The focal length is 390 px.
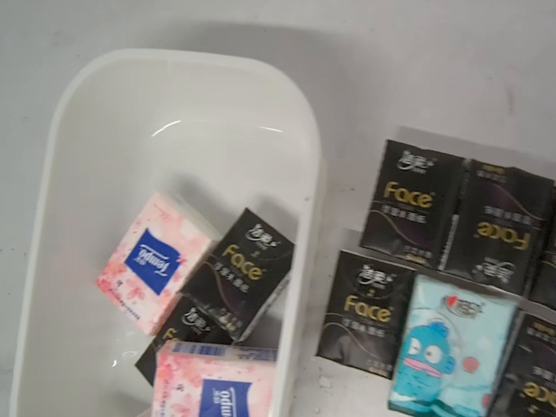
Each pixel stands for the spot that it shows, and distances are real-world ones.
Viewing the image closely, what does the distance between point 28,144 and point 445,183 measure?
0.318m

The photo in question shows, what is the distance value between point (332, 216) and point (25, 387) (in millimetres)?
211

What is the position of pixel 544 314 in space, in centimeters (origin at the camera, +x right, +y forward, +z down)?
(15.0, 19.3, 5.5)

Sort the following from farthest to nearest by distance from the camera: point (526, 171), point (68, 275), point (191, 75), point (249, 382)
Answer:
point (68, 275) → point (191, 75) → point (249, 382) → point (526, 171)

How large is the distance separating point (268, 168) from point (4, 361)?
0.258 m

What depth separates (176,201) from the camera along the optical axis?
0.268 m

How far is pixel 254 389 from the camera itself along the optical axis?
22.1cm

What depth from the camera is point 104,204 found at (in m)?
0.292

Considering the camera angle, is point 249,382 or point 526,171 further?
point 249,382

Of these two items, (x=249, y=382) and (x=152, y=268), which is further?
(x=152, y=268)

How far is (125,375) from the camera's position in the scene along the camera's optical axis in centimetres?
29.1

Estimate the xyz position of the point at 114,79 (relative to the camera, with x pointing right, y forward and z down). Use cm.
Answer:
(-9.4, 25.9, -7.0)

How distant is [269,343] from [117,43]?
23.5 centimetres

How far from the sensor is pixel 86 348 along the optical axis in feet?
0.958

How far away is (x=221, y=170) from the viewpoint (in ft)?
0.920

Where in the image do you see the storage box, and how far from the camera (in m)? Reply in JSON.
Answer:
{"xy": [91, 140], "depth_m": 0.275}

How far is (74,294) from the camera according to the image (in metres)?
0.281

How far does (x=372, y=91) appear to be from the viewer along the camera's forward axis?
249 mm
